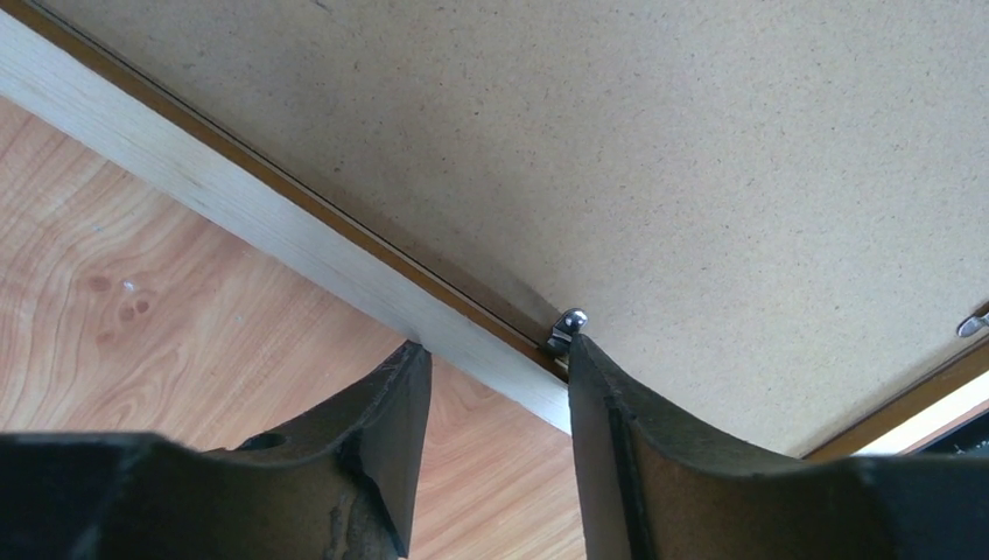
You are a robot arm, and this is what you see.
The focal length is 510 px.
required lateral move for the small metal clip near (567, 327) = right
